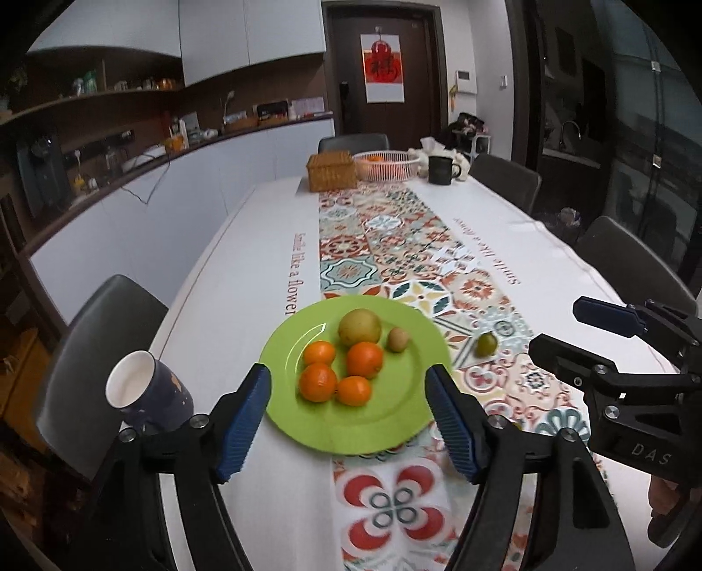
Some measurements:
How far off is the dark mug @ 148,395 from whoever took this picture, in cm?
Estimated at 19.9 cm.

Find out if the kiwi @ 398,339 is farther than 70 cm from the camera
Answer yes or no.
no

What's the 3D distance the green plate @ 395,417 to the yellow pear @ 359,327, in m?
roughly 0.105 m

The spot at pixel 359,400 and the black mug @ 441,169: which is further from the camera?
It's the black mug @ 441,169.

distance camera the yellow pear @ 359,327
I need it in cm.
It's about 29.9 cm away.

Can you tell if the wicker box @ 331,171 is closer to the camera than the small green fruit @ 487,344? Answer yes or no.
no

